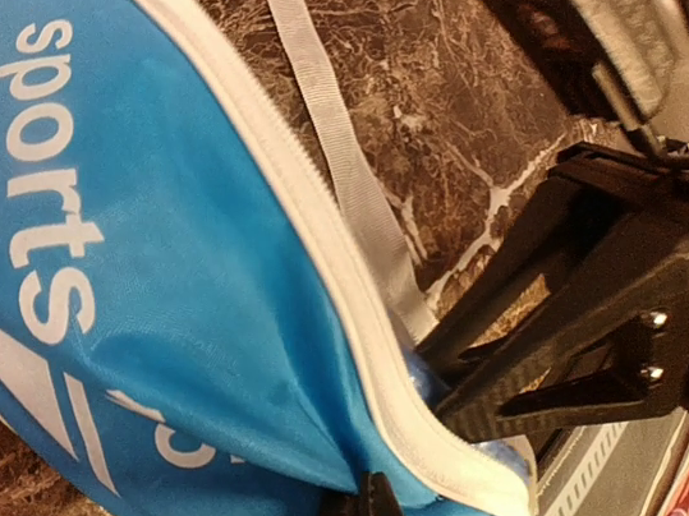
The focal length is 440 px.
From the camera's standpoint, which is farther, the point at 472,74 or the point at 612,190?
the point at 472,74

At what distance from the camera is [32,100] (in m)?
0.090

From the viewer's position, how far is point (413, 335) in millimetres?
182

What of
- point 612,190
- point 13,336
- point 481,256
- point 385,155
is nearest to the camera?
point 13,336

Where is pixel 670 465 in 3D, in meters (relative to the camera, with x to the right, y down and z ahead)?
(0.382, 0.244, 0.375)

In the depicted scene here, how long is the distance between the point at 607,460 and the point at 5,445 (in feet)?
1.257

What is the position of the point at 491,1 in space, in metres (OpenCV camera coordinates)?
(0.035, -0.061, 0.088)

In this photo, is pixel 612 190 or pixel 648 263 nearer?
pixel 648 263

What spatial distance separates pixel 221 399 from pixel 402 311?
111 mm

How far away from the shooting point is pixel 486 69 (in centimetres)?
23.4

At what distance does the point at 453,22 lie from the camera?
224mm

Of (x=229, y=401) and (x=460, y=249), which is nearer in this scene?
(x=229, y=401)

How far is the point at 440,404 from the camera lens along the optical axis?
0.111 metres

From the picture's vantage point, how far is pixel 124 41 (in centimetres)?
10.0

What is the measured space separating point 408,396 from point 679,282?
71mm

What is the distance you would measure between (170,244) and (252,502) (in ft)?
0.208

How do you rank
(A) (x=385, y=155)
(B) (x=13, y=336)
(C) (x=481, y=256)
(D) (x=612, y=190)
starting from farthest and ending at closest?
(C) (x=481, y=256) → (A) (x=385, y=155) → (D) (x=612, y=190) → (B) (x=13, y=336)

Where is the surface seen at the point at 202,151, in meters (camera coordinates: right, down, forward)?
(-0.032, -0.024, 0.095)

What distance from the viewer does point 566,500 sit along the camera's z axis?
25.0 cm

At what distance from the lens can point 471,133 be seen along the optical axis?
0.724 feet

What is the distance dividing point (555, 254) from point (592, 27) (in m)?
0.073

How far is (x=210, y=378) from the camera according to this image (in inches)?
3.53

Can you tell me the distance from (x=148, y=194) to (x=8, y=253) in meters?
0.040
